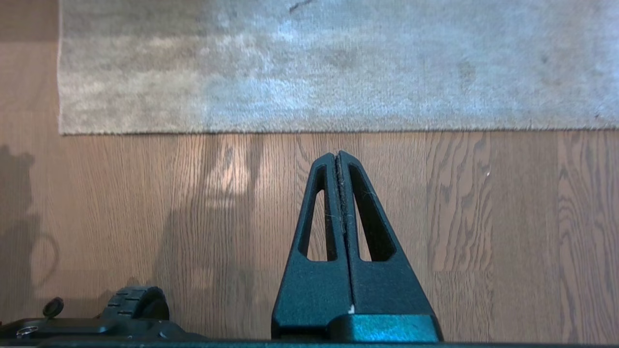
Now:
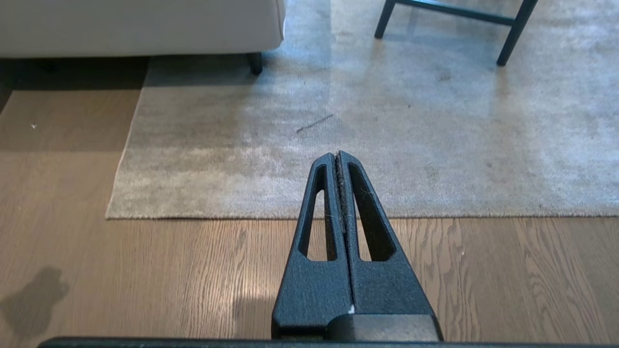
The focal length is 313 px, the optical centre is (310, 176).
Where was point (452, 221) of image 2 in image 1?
[482, 135]
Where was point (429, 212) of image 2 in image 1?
[456, 125]
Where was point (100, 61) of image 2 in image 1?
out of view
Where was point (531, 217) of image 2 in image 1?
[581, 130]
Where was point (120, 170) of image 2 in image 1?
[62, 70]
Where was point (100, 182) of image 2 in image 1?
[41, 86]
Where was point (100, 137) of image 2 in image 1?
[21, 20]
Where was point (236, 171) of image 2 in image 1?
[212, 70]
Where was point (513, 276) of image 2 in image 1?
[540, 200]
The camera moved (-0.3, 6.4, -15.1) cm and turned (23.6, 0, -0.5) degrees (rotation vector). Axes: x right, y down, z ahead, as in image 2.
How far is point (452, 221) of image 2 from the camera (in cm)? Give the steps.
Same point in image 1: (482, 135)
Lens distortion: small
Without the rotation = (482, 135) rotated by (-23.6, 0, 0.5) degrees = (487, 268)
Shift in y = 268 - 221 = 47 px
Pixels from centre = 268 - 176 = 92 px
Depth = (focal length * move down - pixels from centre * move ahead) / shift = (313 * 6.4 - 92 * (-15.1)) / 47 = (2003.2 - (-1389.2)) / 47 = 3392.4 / 47 = 72.2 cm
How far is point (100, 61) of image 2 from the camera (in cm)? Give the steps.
Same point in image 1: out of view, so can't triangulate
Depth ≈ 96.8 cm
